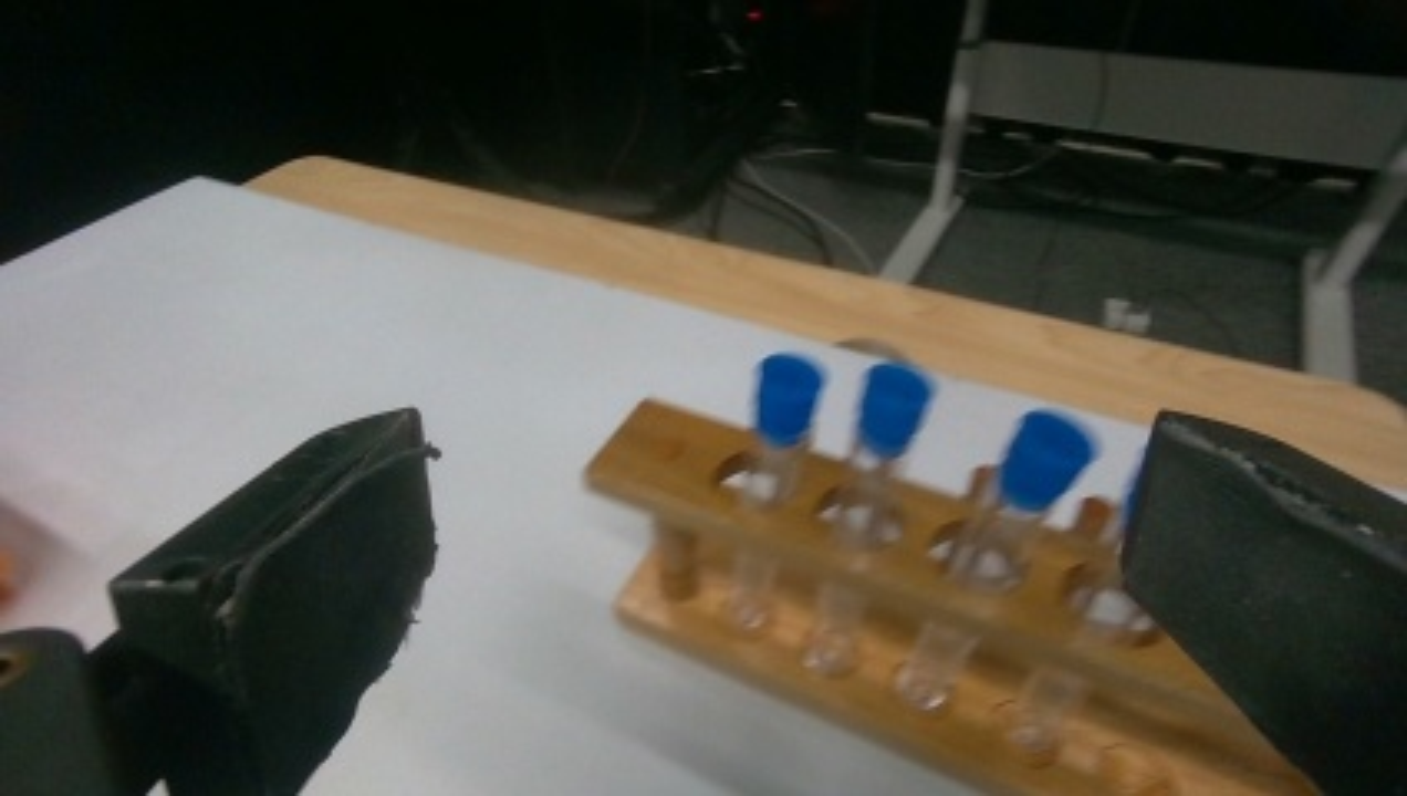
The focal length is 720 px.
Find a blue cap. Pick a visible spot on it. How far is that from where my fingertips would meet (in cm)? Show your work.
Where the fingertips would meet: at (759, 438), depth ≈ 11.2 cm
Blue cap: at (1053, 449), depth ≈ 14.8 cm
Forward = object depth - fingertip depth = 14.8 - 11.2 = 3.6 cm
Right of the fingertips ≈ 6.3 cm
Down from the fingertips ≈ 0.4 cm
Total distance = √(forward² + right² + down²) = √(3.6² + 6.3² + 0.4²) = 7.3 cm
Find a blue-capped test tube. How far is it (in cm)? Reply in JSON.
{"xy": [788, 373], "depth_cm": 17.1}
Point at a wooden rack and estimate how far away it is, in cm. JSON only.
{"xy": [1159, 737], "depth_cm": 20.9}
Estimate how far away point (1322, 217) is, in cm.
162.8
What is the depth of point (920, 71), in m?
1.976
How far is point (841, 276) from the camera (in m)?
0.460
